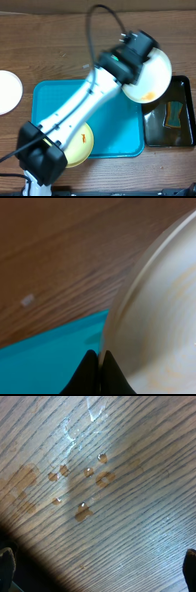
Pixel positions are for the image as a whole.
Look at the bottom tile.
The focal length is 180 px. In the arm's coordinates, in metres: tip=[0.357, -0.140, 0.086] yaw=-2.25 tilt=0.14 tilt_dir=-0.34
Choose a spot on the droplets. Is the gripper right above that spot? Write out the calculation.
Droplets: at (88, 472)
Where the gripper would land: (102, 500)
Gap right in the image ≈ -0.015 m
Gap up in the image ≈ 0.029 m
Image right, in the arm's axes = (cos(yaw), sin(yaw)) = (cos(-2.25), sin(-2.25)) = (-0.628, -0.778)
Image up, in the arm's axes = (-sin(yaw), cos(yaw)) = (0.778, -0.628)
Move = gap right × image right + gap up × image up = -0.015 × (-0.628, -0.778) + 0.029 × (0.778, -0.628) = (0.032, -0.007) m
Goal = tip + move = (0.357, -0.140) + (0.032, -0.007) = (0.389, -0.147) m
Length of the move = √(0.032² + (-0.007)²) = 0.033 m
Lined up (within 0.02 m)? 0.033 ≥ 0.02, so no
